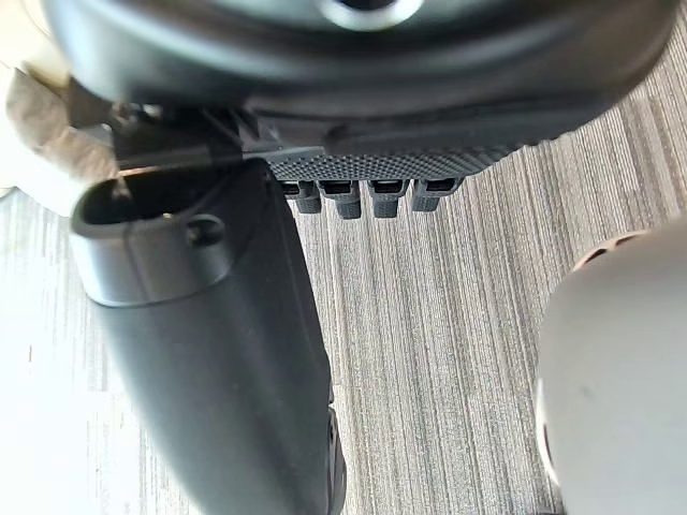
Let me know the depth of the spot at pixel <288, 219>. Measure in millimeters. 70 millimeters.
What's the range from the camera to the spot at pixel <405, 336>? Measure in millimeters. 657 millimeters.
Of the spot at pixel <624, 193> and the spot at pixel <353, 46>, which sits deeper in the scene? The spot at pixel <624, 193>.
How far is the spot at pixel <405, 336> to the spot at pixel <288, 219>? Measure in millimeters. 621 millimeters.
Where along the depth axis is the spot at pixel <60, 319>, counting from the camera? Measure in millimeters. 898 millimeters.
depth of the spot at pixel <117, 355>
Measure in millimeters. 54 millimeters.
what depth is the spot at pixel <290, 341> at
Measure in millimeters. 67 millimeters.
